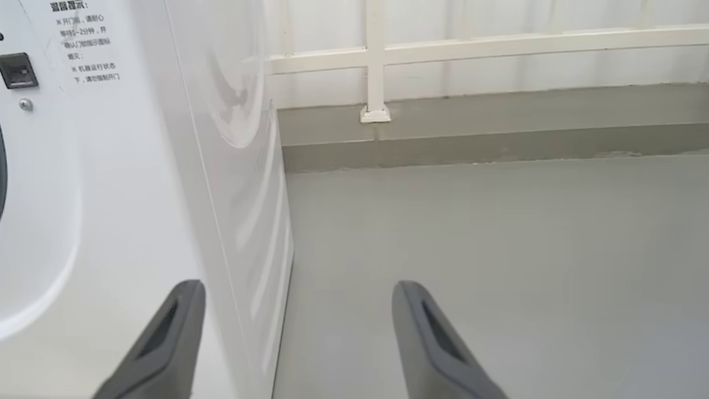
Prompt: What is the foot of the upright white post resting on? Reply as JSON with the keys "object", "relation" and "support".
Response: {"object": "white railing post", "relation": "on", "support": "grey ledge"}

Prompt: If you stretched a string from the white railing seen at (537, 43) straight to the point at (70, 300), how long would it be, in cm?
Response: 108.3

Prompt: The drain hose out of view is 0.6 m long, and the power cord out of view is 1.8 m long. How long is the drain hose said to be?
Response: The drain hose is said to be 0.6 m long.

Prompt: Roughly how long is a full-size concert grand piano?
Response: A full-size concert grand piano is roughly 2.7 metres long.

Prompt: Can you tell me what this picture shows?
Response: Two grey gripper fingers reach over a bare grey floor, with a white front-loading machine on the left and a white railing along a low ledge at the back.

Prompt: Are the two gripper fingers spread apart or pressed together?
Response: The two gripper fingers are spread apart.

